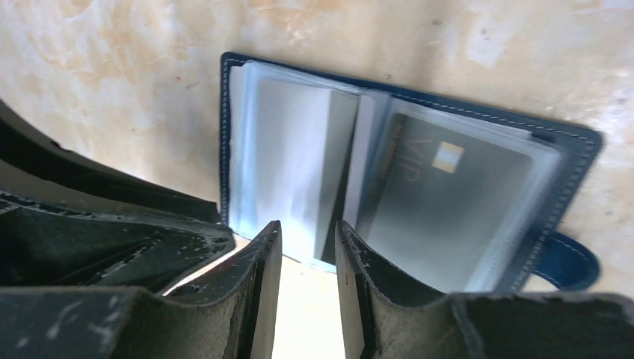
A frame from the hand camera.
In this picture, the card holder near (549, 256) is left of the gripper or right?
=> right
